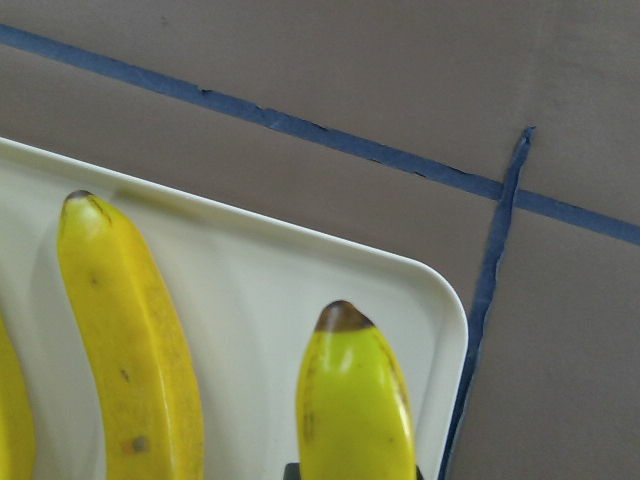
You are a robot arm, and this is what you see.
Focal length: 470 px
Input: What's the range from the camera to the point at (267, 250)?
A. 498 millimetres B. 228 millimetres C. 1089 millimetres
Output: B
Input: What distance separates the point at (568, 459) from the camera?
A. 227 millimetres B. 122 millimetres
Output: A
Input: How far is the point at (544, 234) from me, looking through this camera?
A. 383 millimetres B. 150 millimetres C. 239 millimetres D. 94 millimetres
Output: C
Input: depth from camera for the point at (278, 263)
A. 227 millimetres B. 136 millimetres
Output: A
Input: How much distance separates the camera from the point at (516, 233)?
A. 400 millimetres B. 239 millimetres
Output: B
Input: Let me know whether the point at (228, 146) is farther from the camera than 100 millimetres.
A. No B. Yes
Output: B
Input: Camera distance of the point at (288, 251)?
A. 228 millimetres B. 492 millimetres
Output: A
